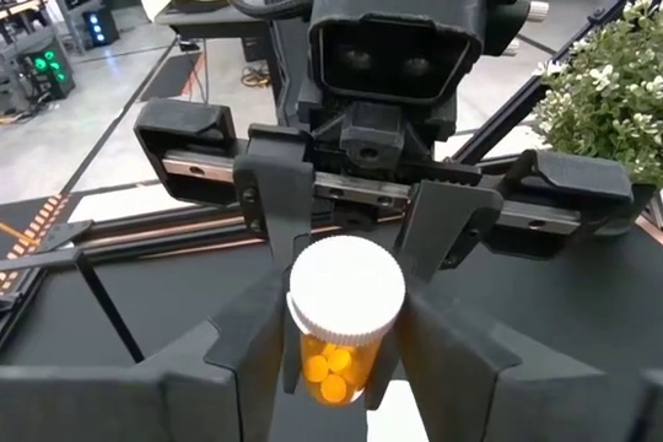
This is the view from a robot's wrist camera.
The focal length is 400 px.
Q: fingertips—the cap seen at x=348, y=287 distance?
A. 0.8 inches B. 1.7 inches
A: A
